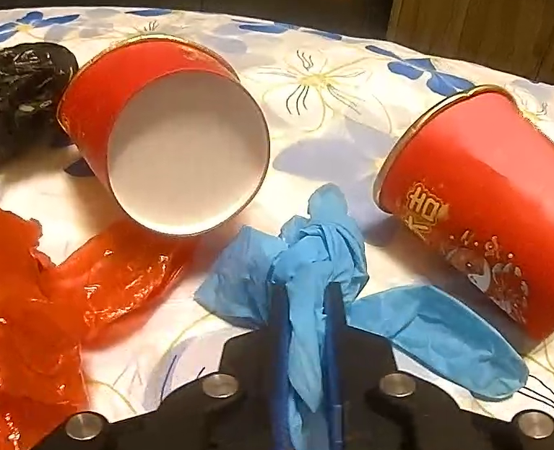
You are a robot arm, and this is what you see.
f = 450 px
The camera is separated from the crumpled blue rubber glove at x=310, y=269 by twelve centimetres.
Between the spot at pixel x=376, y=405 and the spot at pixel x=168, y=355, the one lying at greater depth is the spot at pixel x=168, y=355.
From the spot at pixel x=282, y=441 to the crumpled blue rubber glove at x=310, y=269 it is five centimetres.
The spot at pixel x=279, y=274 lies at roughly twelve centimetres from the camera.
